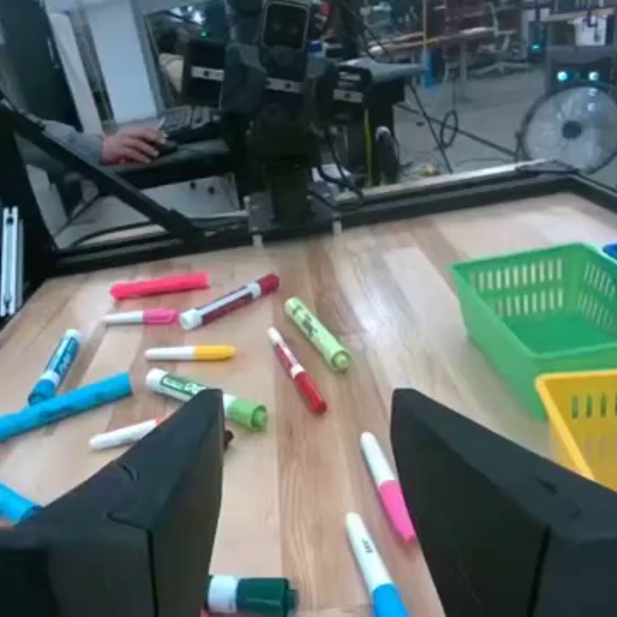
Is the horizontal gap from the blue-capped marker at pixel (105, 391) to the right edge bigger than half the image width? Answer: yes
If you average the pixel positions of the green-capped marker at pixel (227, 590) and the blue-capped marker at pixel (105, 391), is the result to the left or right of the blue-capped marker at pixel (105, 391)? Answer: right
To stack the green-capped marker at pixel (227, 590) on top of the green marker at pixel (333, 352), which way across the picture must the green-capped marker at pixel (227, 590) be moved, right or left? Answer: right
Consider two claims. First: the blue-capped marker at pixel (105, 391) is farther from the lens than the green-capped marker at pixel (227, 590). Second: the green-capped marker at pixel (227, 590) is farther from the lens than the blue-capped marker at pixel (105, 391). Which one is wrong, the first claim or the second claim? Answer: the second claim
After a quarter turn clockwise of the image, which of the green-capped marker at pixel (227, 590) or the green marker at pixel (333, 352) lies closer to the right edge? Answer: the green marker
